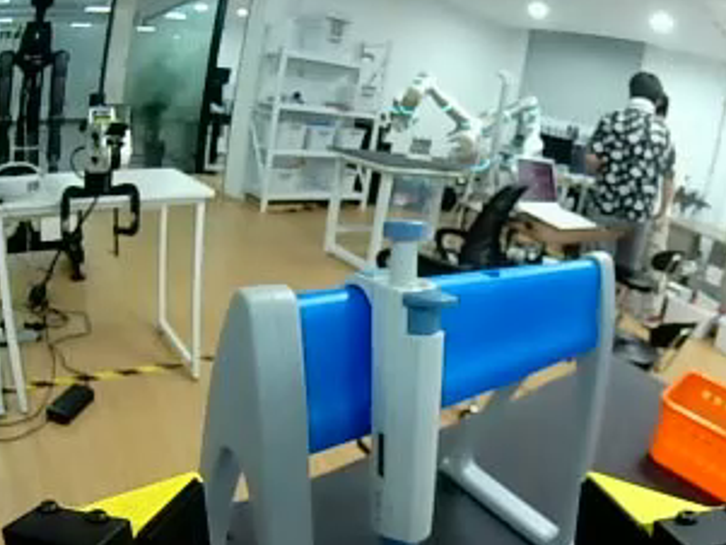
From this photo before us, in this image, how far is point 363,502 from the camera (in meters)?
0.45

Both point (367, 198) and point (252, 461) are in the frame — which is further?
point (367, 198)

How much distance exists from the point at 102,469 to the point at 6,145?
200.2 cm

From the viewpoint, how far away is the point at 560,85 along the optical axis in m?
5.67

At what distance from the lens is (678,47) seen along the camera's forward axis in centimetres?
433.7

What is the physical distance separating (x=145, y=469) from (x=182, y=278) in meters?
1.57

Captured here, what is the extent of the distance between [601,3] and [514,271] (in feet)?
15.85

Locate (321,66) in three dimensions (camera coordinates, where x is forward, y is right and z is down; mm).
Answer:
(4613, -405, -1970)

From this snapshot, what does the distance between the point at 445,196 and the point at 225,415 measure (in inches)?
204.94

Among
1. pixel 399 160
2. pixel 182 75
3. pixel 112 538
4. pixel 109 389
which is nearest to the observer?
pixel 112 538

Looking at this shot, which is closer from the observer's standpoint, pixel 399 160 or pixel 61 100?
pixel 61 100

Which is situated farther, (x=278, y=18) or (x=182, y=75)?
(x=182, y=75)

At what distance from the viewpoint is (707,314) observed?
3024 mm

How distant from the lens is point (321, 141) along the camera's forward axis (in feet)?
15.43

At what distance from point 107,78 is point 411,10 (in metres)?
3.32

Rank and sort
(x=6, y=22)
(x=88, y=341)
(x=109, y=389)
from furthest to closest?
(x=6, y=22), (x=88, y=341), (x=109, y=389)

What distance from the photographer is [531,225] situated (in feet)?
6.75

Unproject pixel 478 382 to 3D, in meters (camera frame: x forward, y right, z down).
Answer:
(0.276, 0.064, 0.061)

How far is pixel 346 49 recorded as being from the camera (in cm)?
466.3

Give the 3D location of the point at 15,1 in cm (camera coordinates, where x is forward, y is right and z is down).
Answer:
(377.1, -355.3, -278.6)

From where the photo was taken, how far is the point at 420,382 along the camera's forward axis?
7.96 inches

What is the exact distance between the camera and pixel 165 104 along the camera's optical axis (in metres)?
5.25

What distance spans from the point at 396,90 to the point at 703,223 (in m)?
3.35
